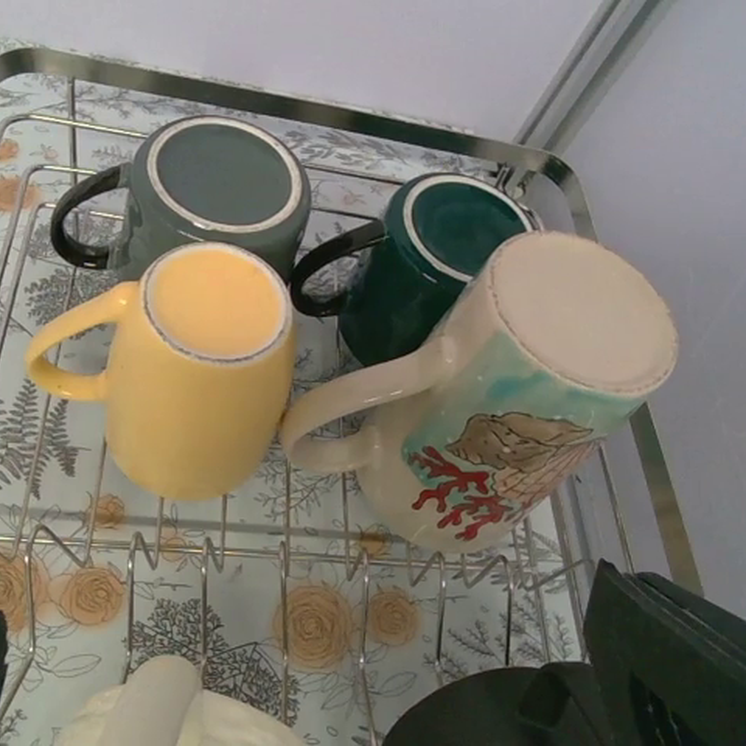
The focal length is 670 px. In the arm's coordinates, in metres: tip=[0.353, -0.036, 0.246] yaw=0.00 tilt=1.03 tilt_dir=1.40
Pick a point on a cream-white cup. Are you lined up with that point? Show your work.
Cream-white cup: pixel (171, 707)
Where the gripper would land, going straight down: (203, 709)
Error right in the image ≈ -0.011 m
Error up in the image ≈ -0.003 m
Image right, in the arm's axes = (cos(yaw), sin(yaw)) = (cos(0.00), sin(0.00)) = (1.000, 0.000)
Image up, in the arm's axes = (-sin(yaw), cos(yaw)) = (0.000, 1.000)
Move = error right × image right + error up × image up = -0.011 × (1.000, 0.000) + (-0.003) × (0.000, 1.000) = (-0.011, -0.003) m
Goal = tip + move = (0.353, -0.036) + (-0.011, -0.003) = (0.342, -0.039) m
Distance to move = √((-0.011)² + (-0.003)²) = 0.011 m
Lined up (within 0.02 m)? 0.011 < 0.02, so yes
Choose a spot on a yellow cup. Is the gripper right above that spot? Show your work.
Yellow cup: pixel (198, 366)
Where the gripper would land, going straight down: (203, 709)
Error right in the image ≈ -0.013 m
Error up in the image ≈ 0.107 m
Image right, in the arm's axes = (cos(yaw), sin(yaw)) = (cos(0.00), sin(0.00)) = (1.000, 0.000)
Image up, in the arm's axes = (-sin(yaw), cos(yaw)) = (0.000, 1.000)
Move = error right × image right + error up × image up = -0.013 × (1.000, 0.000) + 0.107 × (0.000, 1.000) = (-0.013, 0.107) m
Goal = tip + move = (0.353, -0.036) + (-0.013, 0.107) = (0.340, 0.071) m
Distance to move = √((-0.013)² + 0.107²) = 0.108 m
Lined up (within 0.02 m)? 0.108 ≥ 0.02, so no
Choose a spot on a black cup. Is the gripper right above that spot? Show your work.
Black cup: pixel (505, 707)
Where the gripper would land, going straight down: (203, 709)
Error right in the image ≈ 0.103 m
Error up in the image ≈ 0.005 m
Image right, in the arm's axes = (cos(yaw), sin(yaw)) = (cos(0.00), sin(0.00)) = (1.000, 0.000)
Image up, in the arm's axes = (-sin(yaw), cos(yaw)) = (0.000, 1.000)
Move = error right × image right + error up × image up = 0.103 × (1.000, 0.000) + 0.005 × (0.000, 1.000) = (0.103, 0.005) m
Goal = tip + move = (0.353, -0.036) + (0.103, 0.005) = (0.456, -0.031) m
Distance to move = √(0.103² + 0.005²) = 0.103 m
Lined up (within 0.02 m)? 0.103 ≥ 0.02, so no
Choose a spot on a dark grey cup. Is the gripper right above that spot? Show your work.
Dark grey cup: pixel (218, 187)
Where the gripper would land, going straight down: (203, 709)
Error right in the image ≈ -0.012 m (measured in the arm's xy plane; from this camera angle, the point appears right of the landing spot)
Error up in the image ≈ 0.210 m
Image right, in the arm's axes = (cos(yaw), sin(yaw)) = (cos(0.00), sin(0.00)) = (1.000, 0.000)
Image up, in the arm's axes = (-sin(yaw), cos(yaw)) = (0.000, 1.000)
Move = error right × image right + error up × image up = -0.012 × (1.000, 0.000) + 0.210 × (0.000, 1.000) = (-0.012, 0.210) m
Goal = tip + move = (0.353, -0.036) + (-0.012, 0.210) = (0.341, 0.174) m
Distance to move = √((-0.012)² + 0.210²) = 0.210 m
Lined up (within 0.02 m)? 0.210 ≥ 0.02, so no
